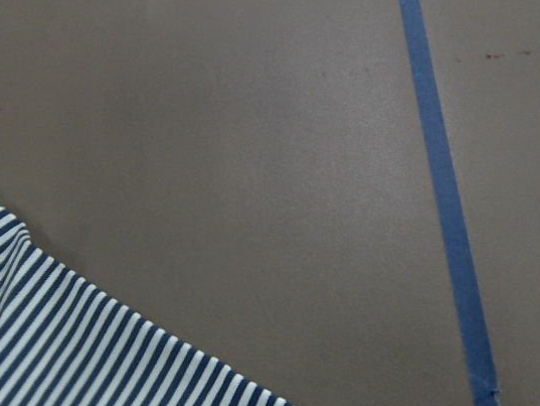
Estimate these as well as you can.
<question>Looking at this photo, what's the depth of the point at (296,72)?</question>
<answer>About 233 millimeters.</answer>
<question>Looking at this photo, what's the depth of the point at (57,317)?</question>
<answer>About 198 millimeters.</answer>
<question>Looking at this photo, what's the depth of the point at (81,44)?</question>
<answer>About 251 millimeters.</answer>
